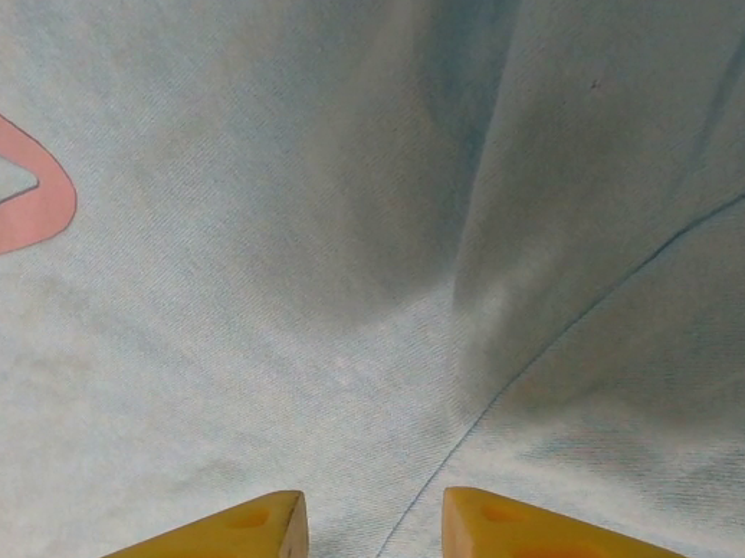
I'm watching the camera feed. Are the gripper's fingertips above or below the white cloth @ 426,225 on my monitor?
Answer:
below
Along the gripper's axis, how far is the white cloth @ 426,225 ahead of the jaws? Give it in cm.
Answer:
approximately 2.9 cm
